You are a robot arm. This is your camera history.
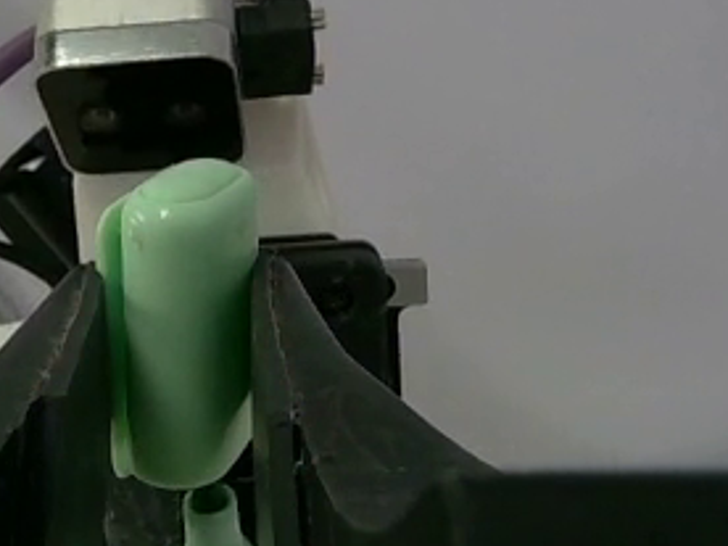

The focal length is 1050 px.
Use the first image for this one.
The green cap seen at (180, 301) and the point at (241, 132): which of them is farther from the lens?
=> It's the point at (241, 132).
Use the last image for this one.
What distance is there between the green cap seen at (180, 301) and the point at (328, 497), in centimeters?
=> It's about 6.4 centimetres.
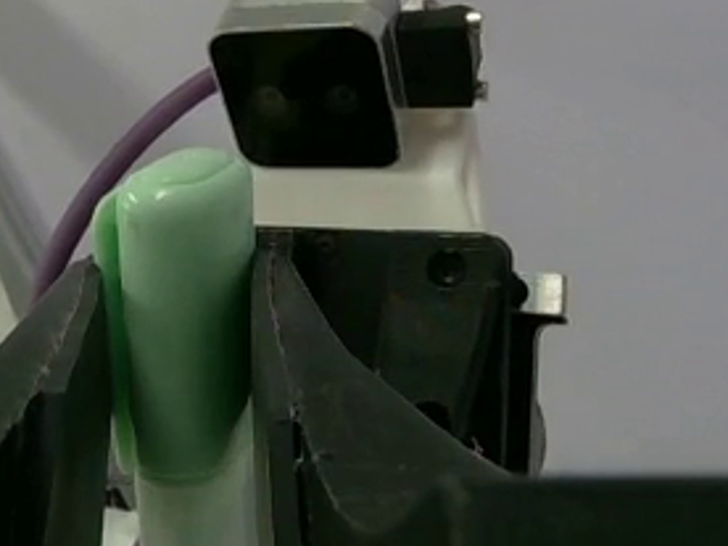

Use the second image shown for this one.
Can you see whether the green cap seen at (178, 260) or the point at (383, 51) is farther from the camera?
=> The point at (383, 51) is the more distant one.
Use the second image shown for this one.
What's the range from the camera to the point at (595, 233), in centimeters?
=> About 62.2 centimetres.
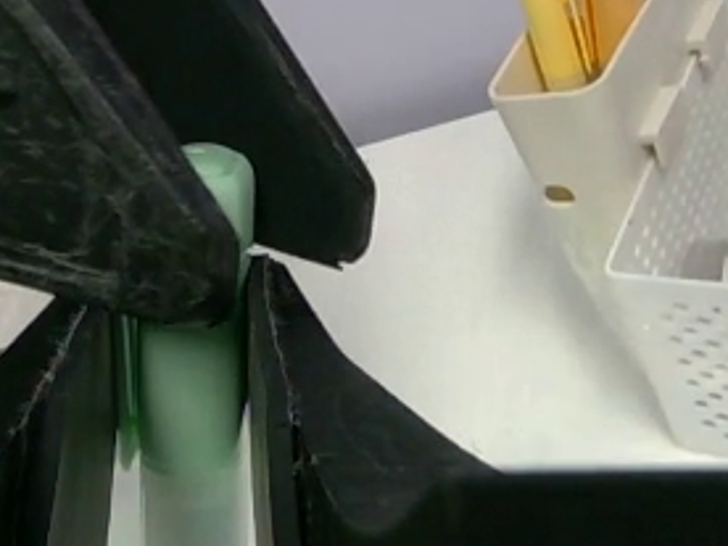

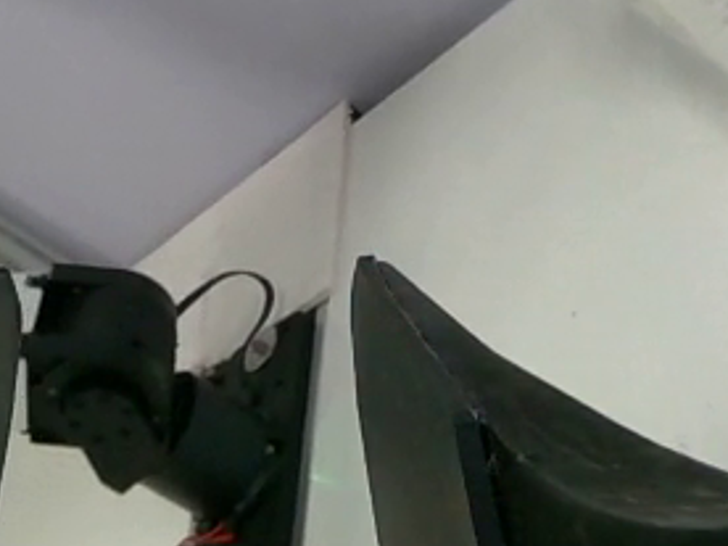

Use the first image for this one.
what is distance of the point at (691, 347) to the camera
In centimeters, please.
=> Maybe 66.2 centimetres.
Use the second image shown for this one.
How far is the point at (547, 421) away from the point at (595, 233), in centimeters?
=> Around 12.3 centimetres, point to point.
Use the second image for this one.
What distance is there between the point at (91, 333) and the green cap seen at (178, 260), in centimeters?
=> Best guess: 1.8 centimetres.
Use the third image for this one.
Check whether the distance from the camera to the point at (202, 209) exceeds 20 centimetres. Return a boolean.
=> false
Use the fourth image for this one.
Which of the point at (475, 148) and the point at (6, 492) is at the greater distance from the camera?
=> Probably the point at (6, 492).
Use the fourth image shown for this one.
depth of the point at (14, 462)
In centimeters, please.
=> Somewhere near 87.2 centimetres.
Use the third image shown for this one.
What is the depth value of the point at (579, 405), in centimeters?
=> It's 45.0 centimetres away.
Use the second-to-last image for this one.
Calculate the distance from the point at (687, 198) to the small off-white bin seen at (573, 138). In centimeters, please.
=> Estimated: 7.0 centimetres.
